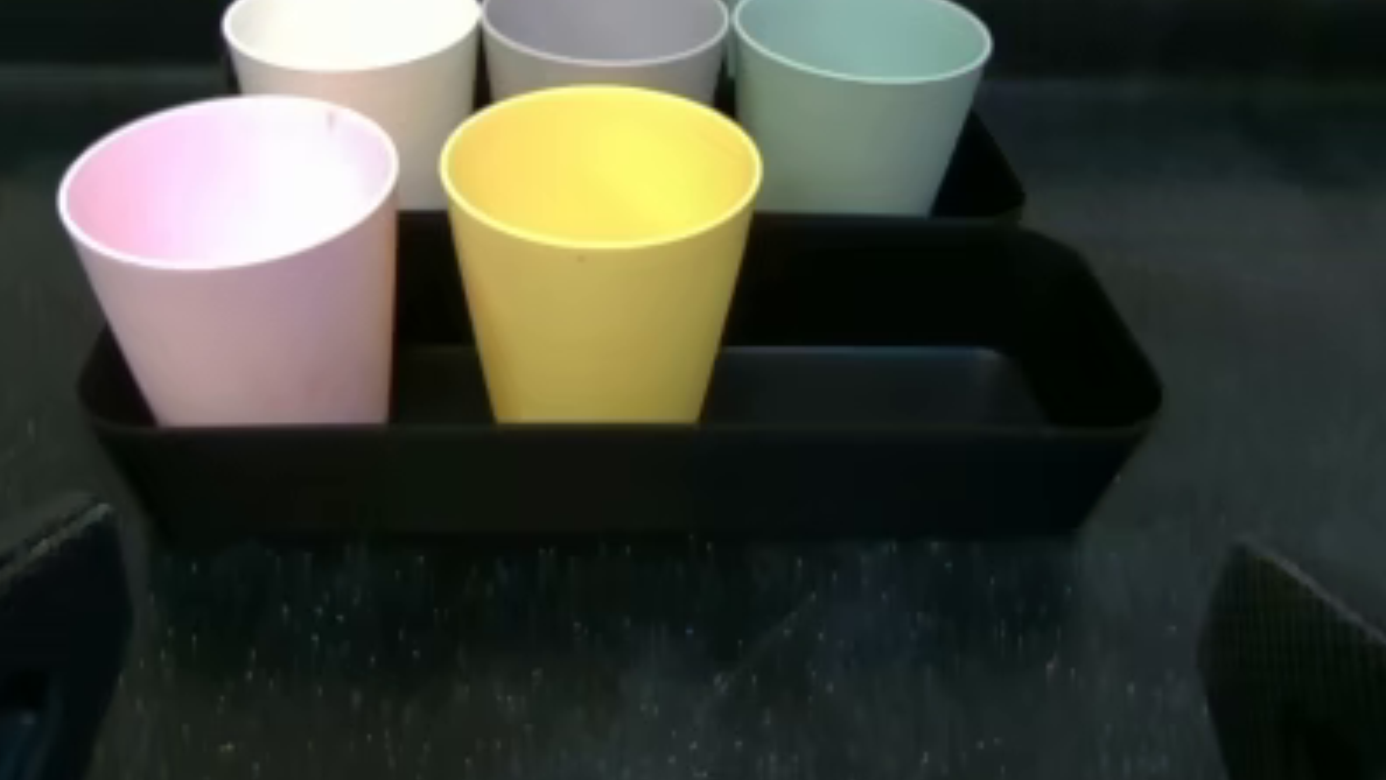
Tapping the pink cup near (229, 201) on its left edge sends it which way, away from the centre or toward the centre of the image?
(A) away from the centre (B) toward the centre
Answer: B
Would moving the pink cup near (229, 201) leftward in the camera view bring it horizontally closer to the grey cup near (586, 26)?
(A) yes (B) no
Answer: B
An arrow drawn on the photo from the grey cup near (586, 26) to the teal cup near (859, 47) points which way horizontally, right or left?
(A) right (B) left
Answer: A
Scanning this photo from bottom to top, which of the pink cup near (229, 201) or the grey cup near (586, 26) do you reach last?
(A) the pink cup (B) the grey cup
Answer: B
